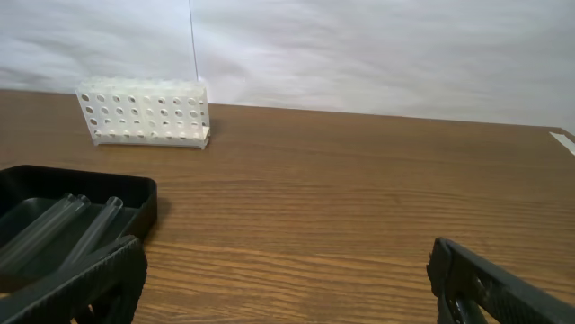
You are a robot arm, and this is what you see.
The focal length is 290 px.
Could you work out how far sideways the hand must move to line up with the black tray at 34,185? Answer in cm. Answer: For the black tray at 34,185: 31.2 cm left.
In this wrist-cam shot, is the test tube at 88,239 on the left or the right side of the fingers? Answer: Confirmed: left.
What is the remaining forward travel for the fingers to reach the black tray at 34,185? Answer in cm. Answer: Roughly 18.5 cm ahead of the tips.
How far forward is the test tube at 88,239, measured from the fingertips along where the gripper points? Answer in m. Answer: The test tube at 88,239: 0.127 m.
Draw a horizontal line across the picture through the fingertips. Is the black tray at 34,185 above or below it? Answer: In the picture, the black tray at 34,185 is above the fingertips.
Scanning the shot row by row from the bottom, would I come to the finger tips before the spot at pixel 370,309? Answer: No.
